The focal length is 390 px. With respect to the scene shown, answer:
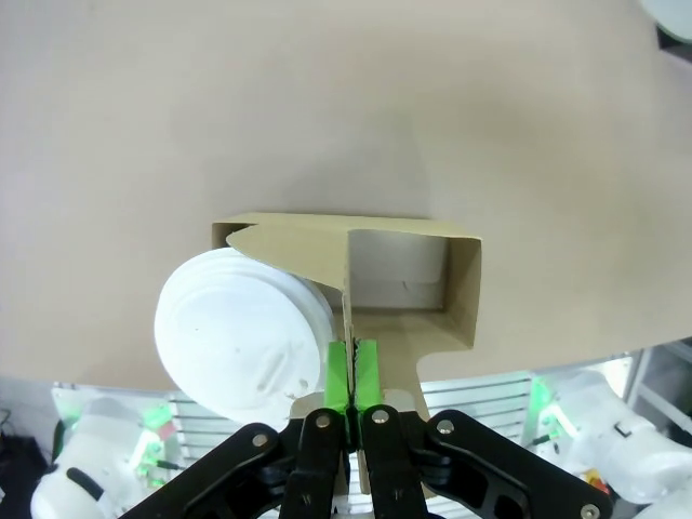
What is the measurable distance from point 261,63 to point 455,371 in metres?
0.38

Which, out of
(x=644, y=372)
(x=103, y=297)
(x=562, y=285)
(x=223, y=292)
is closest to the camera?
(x=223, y=292)

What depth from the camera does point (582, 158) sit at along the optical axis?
376mm

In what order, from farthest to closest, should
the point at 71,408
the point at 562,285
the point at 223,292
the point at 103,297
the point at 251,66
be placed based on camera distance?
the point at 71,408, the point at 562,285, the point at 103,297, the point at 251,66, the point at 223,292

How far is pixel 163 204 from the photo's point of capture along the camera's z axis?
13.88 inches

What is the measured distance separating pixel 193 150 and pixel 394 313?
24.9 centimetres

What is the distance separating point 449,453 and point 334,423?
3.4 cm

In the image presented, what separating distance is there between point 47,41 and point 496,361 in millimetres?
642

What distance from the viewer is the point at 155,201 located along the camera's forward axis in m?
0.35

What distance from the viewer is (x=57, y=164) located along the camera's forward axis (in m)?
0.33

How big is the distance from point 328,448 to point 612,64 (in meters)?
0.51

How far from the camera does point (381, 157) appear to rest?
1.184 ft

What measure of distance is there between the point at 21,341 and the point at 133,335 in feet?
0.60

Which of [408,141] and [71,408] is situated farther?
[71,408]

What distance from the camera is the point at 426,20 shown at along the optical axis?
0.33m

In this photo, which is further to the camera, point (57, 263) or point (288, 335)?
point (57, 263)

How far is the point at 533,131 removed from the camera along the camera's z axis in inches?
14.40

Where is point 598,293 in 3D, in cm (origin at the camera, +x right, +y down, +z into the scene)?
(31.5, 3.5, 41.8)

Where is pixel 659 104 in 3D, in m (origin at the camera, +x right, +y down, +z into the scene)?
(0.416, -0.214, 0.367)

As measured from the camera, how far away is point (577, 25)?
339 millimetres

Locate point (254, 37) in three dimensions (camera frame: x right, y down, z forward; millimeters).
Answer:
(-87, -218, 324)

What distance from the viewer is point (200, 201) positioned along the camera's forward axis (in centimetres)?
35.5

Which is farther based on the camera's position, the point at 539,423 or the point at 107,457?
the point at 539,423
